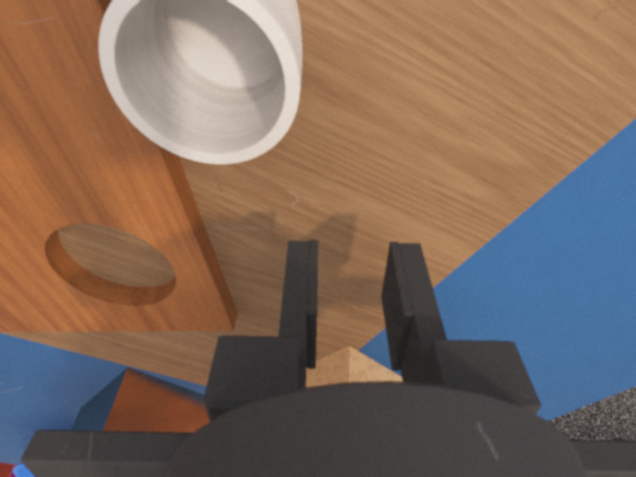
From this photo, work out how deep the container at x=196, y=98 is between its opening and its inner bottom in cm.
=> about 2.8 cm
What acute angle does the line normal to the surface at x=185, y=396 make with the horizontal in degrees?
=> about 0 degrees
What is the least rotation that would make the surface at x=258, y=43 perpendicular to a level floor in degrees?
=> about 90 degrees
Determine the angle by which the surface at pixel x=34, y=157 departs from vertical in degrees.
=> about 90 degrees
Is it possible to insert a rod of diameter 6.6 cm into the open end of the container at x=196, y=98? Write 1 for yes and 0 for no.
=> 0
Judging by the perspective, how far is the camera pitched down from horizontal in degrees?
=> about 44 degrees
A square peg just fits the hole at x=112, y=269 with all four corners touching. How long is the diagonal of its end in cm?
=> about 4.9 cm
